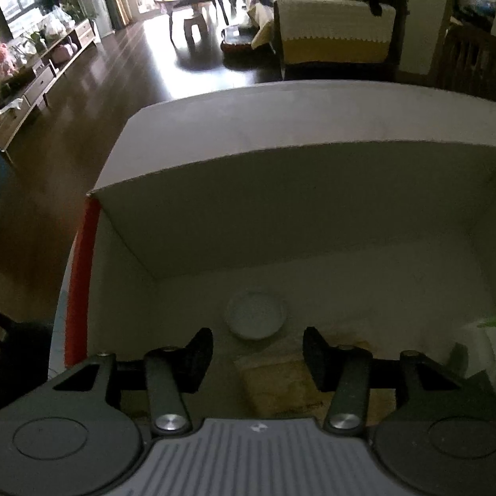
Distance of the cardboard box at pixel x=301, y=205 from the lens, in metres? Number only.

0.177

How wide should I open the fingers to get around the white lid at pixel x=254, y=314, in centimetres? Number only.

4.3

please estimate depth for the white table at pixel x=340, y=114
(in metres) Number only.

0.319

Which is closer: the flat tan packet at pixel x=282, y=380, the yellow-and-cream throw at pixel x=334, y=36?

flat tan packet

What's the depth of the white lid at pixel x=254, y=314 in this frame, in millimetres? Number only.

206

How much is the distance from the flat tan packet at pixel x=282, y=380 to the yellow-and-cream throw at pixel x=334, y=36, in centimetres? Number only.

181.0

